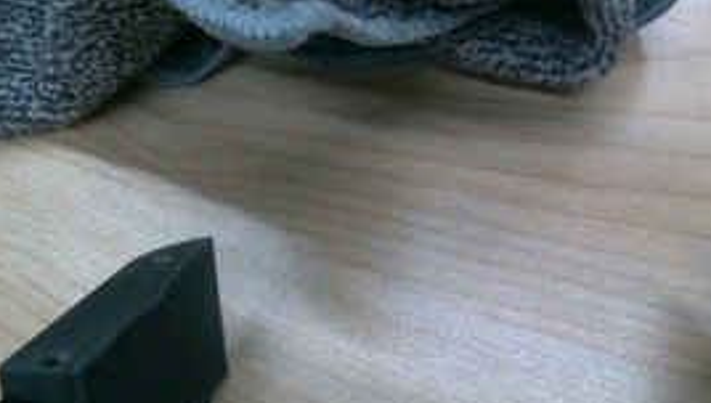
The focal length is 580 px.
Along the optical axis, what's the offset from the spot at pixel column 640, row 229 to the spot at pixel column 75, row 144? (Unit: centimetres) 2.5 cm
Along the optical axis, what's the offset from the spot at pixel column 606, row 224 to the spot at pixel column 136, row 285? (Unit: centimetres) -3.1 cm
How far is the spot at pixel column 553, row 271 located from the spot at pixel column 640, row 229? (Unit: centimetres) 2.0 cm
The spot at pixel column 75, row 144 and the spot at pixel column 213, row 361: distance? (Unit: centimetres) 6.5 cm
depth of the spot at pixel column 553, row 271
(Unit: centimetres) 10.3 cm
